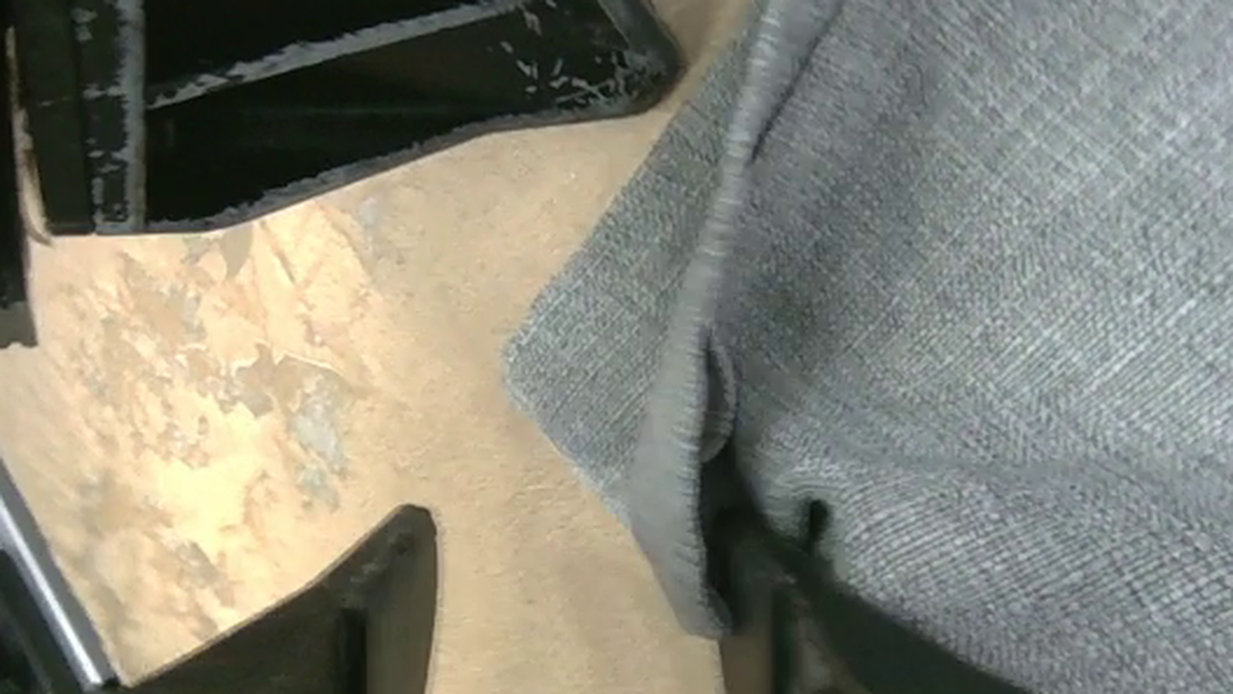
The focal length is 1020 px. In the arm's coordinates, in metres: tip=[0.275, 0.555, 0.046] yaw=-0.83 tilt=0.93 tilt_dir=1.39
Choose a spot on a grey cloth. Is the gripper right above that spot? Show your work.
Grey cloth: pixel (1070, 244)
Going straight down, the gripper lands at: (614, 507)
Offset right in the picture ≈ 0.059 m
Offset up in the picture ≈ 0.041 m
Picture right, in the arm's axes = (cos(yaw), sin(yaw)) = (cos(-0.83), sin(-0.83)) = (0.675, -0.738)
Picture up, in the arm's axes = (-sin(yaw), cos(yaw)) = (0.738, 0.675)
Move = offset right × picture right + offset up × picture up = 0.059 × (0.675, -0.738) + 0.041 × (0.738, 0.675) = (0.070, -0.016) m
Target = tip + move = (0.275, 0.555) + (0.070, -0.016) = (0.345, 0.539) m
Distance to move = √(0.070² + (-0.016)²) = 0.072 m
Lined up (within 0.02 m)? 0.072 ≥ 0.02, so no
